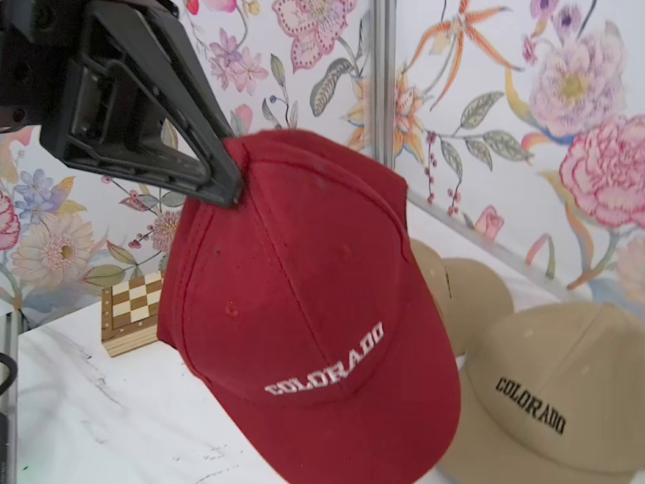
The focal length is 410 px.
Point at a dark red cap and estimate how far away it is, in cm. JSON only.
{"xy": [300, 319], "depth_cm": 18.9}
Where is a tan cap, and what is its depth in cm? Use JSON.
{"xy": [565, 410], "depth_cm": 38.4}
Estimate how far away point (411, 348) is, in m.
0.223
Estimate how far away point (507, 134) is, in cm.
60.4
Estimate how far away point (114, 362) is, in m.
0.579
